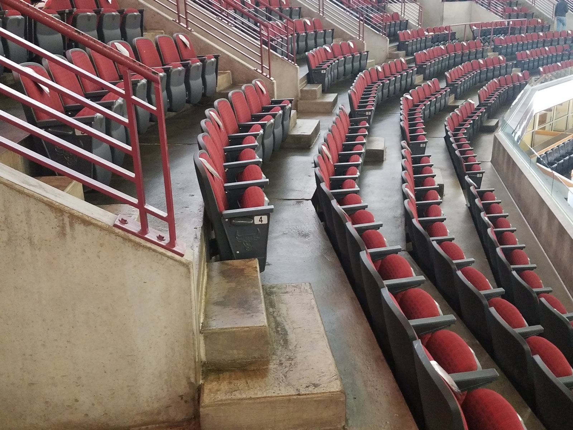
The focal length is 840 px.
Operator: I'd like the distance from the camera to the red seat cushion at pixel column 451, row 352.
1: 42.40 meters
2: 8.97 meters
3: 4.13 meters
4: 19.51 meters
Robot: 3
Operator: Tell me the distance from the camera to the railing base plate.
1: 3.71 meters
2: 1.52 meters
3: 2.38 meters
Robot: 1
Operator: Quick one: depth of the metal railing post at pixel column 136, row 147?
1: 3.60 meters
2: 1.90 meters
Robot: 1
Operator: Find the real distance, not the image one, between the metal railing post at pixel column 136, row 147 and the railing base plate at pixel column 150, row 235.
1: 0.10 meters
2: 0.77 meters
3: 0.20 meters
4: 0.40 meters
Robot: 4
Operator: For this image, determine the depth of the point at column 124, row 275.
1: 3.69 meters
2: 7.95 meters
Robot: 1
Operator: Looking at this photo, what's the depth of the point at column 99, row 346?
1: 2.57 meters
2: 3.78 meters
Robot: 2
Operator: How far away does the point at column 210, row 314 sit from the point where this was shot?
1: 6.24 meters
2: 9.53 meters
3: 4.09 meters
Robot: 3
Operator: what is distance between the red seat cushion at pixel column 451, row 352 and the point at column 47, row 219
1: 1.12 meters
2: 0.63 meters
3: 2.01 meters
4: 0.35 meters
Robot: 3
